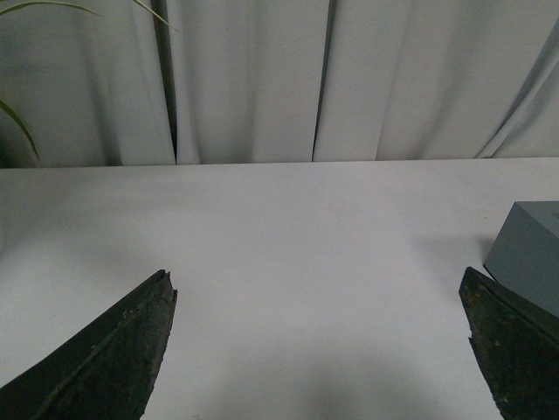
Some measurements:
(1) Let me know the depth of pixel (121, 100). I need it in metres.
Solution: 0.466
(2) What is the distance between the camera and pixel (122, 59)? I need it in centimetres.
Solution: 43.3
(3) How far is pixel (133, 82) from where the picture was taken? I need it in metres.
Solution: 0.450
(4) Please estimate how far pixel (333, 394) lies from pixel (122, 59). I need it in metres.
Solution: 0.440
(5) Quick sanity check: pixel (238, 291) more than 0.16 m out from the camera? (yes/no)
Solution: Yes.
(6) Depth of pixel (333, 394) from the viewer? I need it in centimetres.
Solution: 25.4
